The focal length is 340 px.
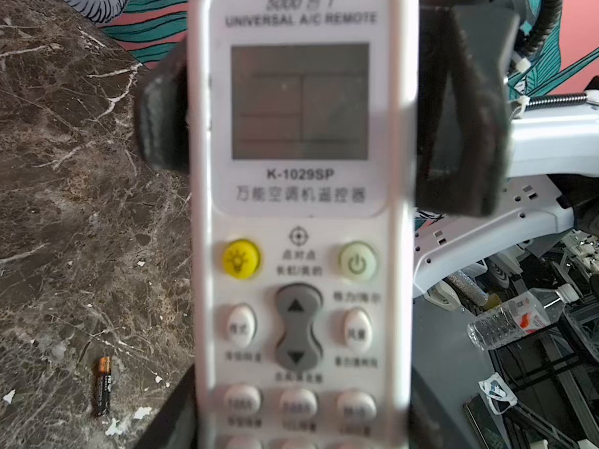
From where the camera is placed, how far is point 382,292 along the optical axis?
0.074 metres

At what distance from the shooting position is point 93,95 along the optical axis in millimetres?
471

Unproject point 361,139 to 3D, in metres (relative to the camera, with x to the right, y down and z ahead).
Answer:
(0.012, -0.016, 0.066)

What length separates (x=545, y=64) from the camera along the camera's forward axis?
55.7cm

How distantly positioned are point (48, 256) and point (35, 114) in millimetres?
179

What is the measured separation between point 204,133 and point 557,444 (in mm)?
1022

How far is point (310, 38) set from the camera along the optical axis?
2.50 inches

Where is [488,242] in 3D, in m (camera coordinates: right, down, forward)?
(0.203, 0.016, 0.373)

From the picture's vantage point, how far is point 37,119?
0.396m

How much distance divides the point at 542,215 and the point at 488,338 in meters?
0.576

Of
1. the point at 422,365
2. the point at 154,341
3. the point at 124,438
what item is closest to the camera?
the point at 124,438

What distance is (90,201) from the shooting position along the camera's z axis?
391 mm

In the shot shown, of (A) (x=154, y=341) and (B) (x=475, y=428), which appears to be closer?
(A) (x=154, y=341)

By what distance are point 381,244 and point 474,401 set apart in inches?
29.82

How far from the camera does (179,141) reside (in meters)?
0.074

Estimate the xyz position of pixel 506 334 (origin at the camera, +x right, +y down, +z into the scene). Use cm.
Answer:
(47.0, 22.7, 80.8)

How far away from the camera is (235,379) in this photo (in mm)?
78

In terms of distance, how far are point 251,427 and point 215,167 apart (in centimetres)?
5.5

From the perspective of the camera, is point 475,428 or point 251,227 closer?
point 251,227

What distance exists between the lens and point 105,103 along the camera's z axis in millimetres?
478

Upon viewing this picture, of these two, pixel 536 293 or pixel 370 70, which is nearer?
pixel 370 70

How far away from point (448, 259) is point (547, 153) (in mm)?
143

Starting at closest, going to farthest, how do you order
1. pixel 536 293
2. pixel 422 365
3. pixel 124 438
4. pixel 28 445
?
pixel 28 445, pixel 124 438, pixel 422 365, pixel 536 293
